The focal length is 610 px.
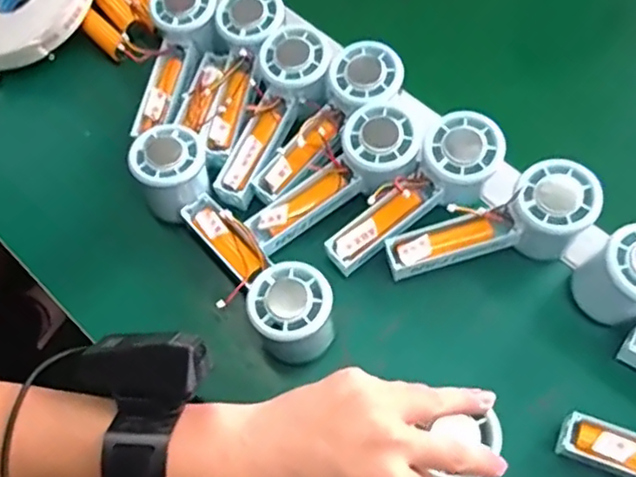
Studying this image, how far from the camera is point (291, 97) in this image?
0.50 m

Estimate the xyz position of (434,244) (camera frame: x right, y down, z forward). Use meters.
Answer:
(0.087, 0.005, 0.457)

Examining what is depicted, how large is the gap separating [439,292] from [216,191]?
0.19m

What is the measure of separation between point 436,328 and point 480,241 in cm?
7.2

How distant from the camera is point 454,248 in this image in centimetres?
45.6

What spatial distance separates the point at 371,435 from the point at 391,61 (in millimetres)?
304

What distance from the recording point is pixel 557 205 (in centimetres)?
43.2

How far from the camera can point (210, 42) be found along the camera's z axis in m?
0.54

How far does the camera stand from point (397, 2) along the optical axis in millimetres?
922

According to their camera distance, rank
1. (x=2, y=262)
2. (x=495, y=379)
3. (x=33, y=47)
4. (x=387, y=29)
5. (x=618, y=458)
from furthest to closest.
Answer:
(x=387, y=29)
(x=2, y=262)
(x=33, y=47)
(x=495, y=379)
(x=618, y=458)

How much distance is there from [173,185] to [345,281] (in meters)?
0.15

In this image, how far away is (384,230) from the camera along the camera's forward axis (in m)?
0.46

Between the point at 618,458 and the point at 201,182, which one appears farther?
the point at 201,182

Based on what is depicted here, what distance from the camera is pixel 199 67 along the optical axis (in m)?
0.54

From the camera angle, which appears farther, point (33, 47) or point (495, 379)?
point (33, 47)

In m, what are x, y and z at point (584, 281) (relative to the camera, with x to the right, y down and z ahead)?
(0.199, 0.033, 0.462)

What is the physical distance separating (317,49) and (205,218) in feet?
0.53

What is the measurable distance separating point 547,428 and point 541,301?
0.10 metres

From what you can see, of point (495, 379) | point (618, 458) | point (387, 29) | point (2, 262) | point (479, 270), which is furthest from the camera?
point (387, 29)

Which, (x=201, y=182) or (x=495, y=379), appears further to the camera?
(x=201, y=182)

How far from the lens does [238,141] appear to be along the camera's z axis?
19.53 inches

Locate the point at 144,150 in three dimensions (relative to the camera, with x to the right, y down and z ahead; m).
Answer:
(-0.132, -0.066, 0.468)

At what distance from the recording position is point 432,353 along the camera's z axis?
44.5 centimetres
